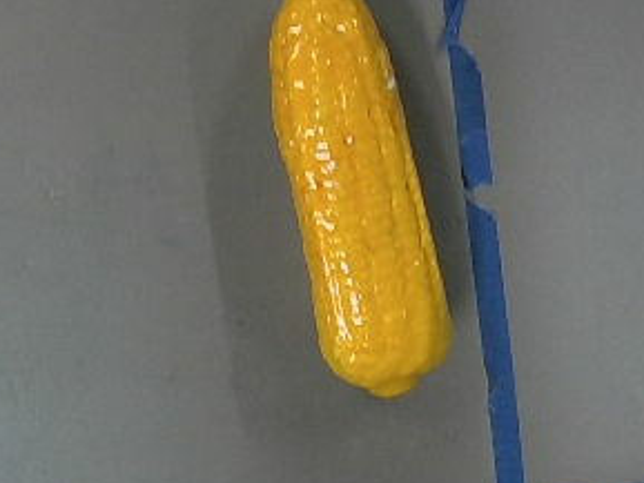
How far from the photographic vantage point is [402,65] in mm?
342

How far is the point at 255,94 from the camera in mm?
338

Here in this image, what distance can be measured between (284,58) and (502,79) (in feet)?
0.263

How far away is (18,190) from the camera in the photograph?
332mm

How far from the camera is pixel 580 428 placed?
37.0 centimetres

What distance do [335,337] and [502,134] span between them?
92 mm

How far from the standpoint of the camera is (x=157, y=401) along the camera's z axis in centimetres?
34.9

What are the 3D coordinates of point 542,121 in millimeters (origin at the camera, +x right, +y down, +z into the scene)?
(72, -40, 352)

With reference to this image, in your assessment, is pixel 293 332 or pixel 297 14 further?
pixel 293 332

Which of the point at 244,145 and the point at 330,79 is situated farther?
the point at 244,145

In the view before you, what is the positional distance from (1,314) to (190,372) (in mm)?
67

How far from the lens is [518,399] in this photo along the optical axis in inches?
14.40

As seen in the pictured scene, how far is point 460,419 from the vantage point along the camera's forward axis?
0.364 meters

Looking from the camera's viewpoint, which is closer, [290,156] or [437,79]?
[290,156]

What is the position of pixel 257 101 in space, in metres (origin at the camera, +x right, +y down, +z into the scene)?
(-0.021, -0.046, 0.338)

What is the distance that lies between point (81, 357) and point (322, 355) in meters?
0.081

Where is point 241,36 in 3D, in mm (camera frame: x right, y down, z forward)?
(-26, -67, 334)

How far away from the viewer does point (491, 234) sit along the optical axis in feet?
1.166

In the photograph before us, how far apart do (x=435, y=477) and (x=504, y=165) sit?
110 millimetres

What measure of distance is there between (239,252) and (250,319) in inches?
0.91

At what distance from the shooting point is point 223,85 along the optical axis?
1.101ft
